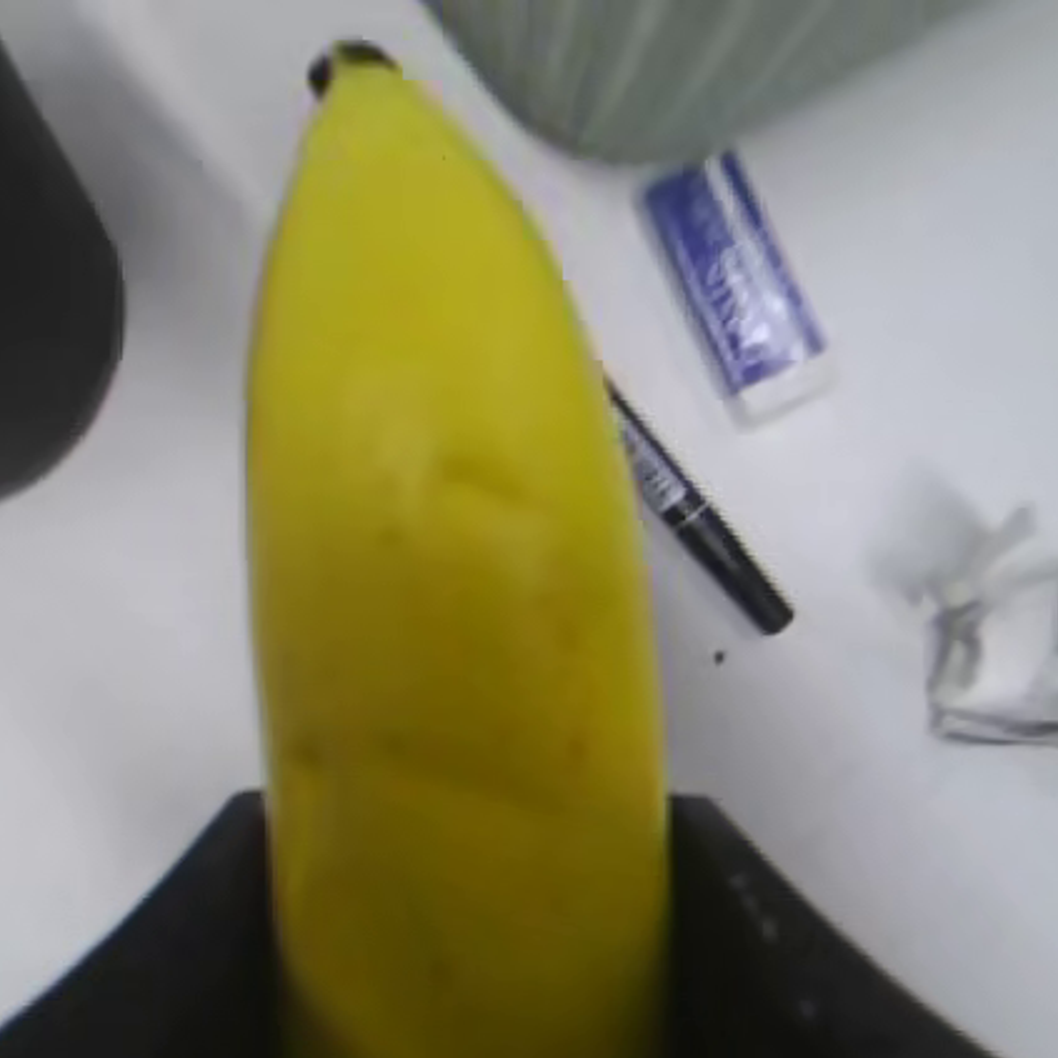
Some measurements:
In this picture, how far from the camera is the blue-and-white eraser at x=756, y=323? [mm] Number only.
223
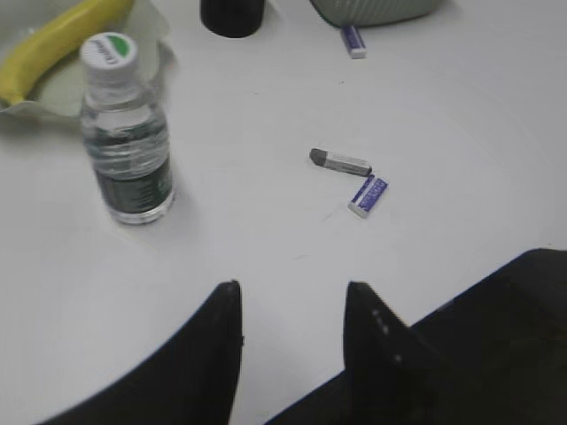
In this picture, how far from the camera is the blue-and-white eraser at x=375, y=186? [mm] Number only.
431
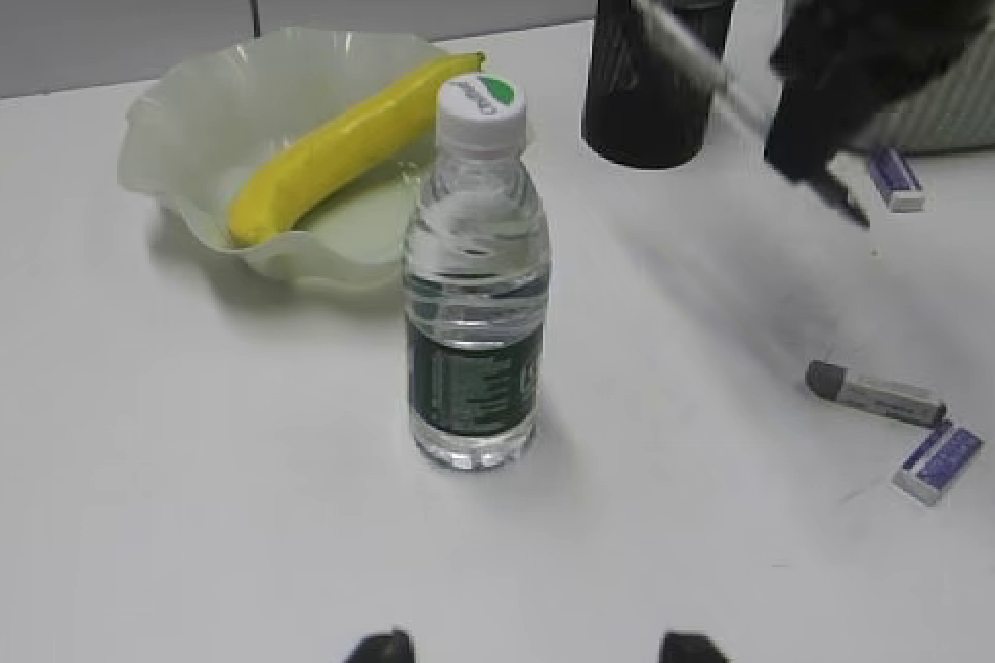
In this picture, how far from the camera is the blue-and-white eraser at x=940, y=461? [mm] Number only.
459
